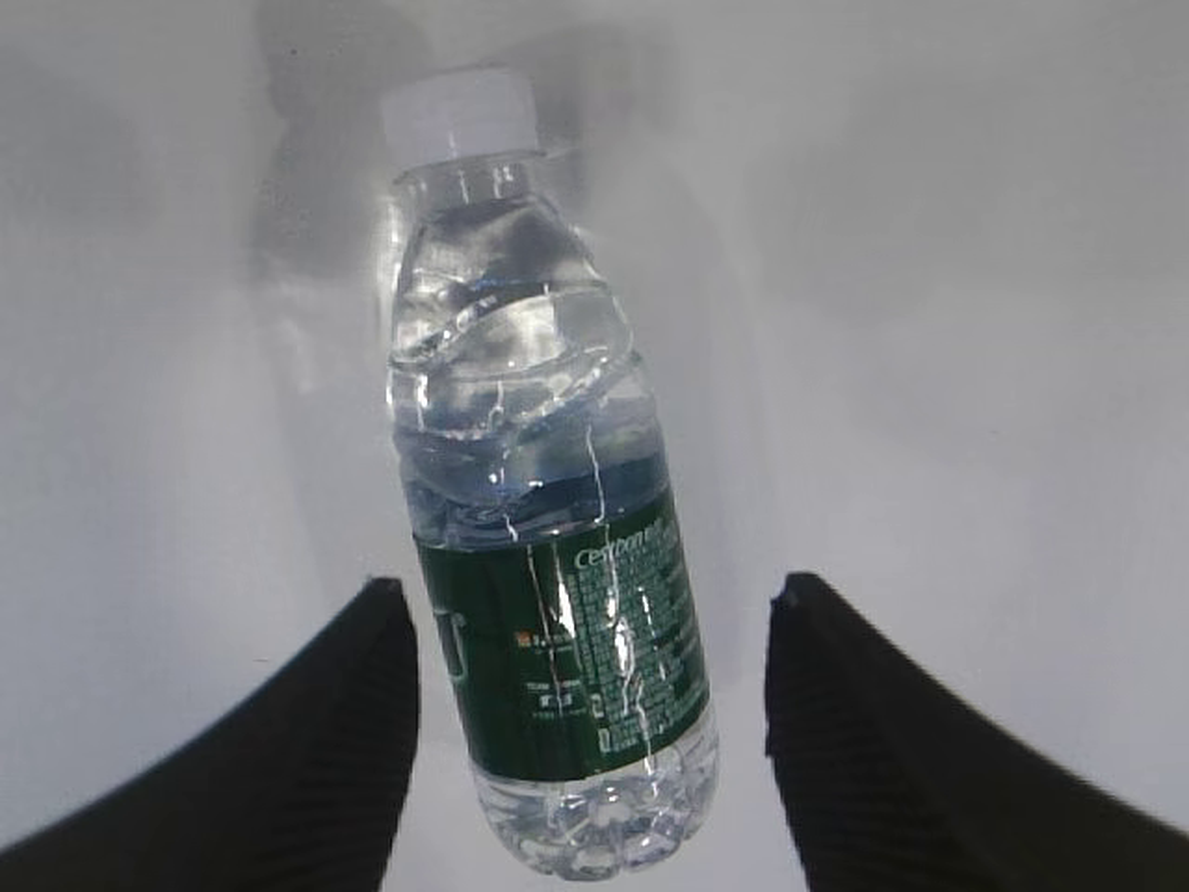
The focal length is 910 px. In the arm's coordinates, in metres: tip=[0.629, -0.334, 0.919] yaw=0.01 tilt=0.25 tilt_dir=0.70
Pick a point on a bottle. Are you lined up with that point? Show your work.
Bottle: pixel (548, 577)
Spot straight below the gripper: (519, 451)
Offset right in the image ~ 0.006 m
Offset up in the image ~ -0.026 m
Image right, in the arm's axes = (cos(yaw), sin(yaw)) = (cos(0.01), sin(0.01)) = (1.000, 0.010)
Image up, in the arm's axes = (-sin(yaw), cos(yaw)) = (-0.010, 1.000)
Move = offset right * image right + offset up * image up = 0.006 * (1.000, 0.010) + (-0.026) * (-0.010, 1.000) = (0.006, -0.026) m
Goal = tip + move = (0.629, -0.334) + (0.006, -0.026) = (0.635, -0.360) m
Distance to move = sqrt(0.006**2 + (-0.026)**2) = 0.027 m
Lined up (within 0.02 m)? 0.027 >= 0.02, so no
